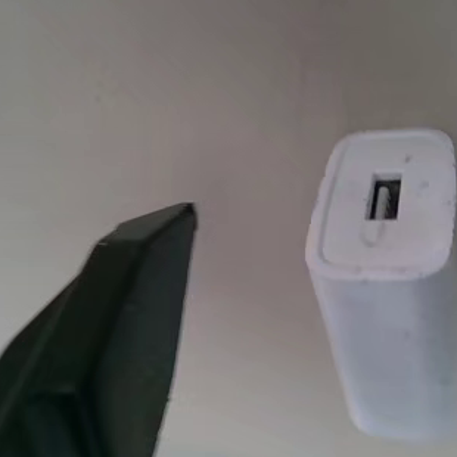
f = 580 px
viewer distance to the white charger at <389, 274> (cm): 9.0
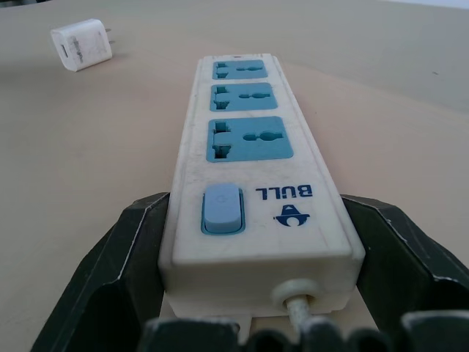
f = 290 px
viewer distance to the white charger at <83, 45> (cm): 28.9
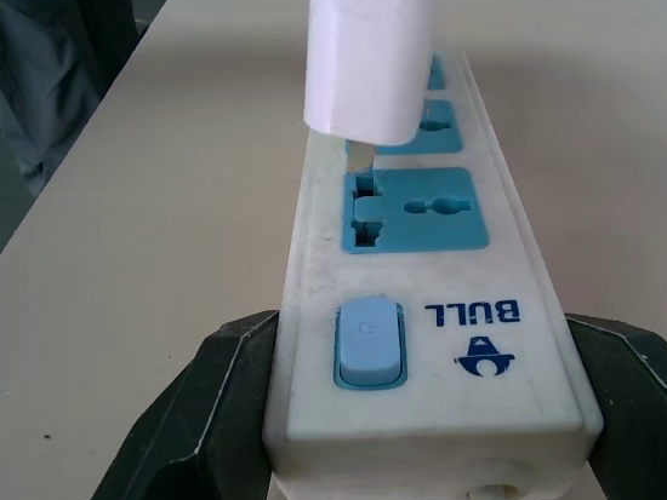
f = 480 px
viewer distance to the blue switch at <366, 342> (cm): 8.0
